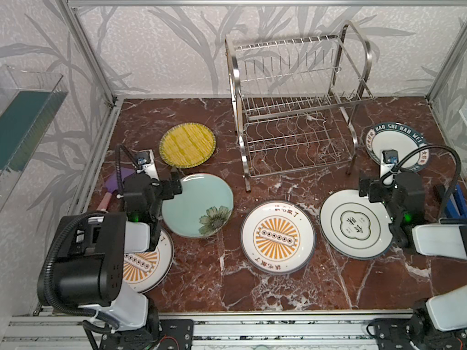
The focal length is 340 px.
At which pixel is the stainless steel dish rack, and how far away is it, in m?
(294, 111), 0.759 m
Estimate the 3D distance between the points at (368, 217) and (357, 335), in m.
0.289
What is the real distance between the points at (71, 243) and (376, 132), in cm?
93.4
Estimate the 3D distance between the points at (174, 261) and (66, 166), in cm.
45.5
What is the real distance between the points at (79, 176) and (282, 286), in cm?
71.9
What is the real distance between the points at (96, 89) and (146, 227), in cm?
70.4
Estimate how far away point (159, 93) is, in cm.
128.0
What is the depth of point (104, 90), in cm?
123.9
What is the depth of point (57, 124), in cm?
97.1
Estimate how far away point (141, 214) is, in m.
0.741
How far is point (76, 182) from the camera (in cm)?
106.2
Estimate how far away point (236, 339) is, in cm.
76.6
